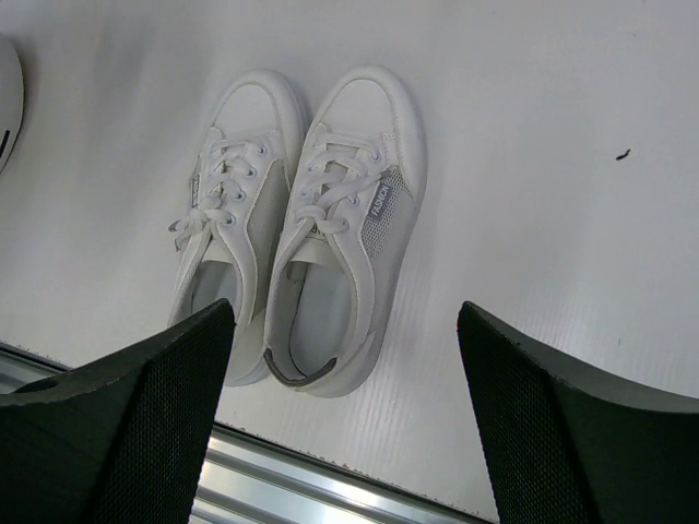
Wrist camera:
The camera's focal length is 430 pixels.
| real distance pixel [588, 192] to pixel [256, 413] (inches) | 12 |
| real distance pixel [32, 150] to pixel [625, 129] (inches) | 20 |
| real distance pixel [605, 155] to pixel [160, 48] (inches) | 15 |
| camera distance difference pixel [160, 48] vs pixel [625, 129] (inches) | 3 |
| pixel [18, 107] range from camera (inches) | 16 |
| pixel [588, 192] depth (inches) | 12 |
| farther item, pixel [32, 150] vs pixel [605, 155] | pixel [32, 150] |
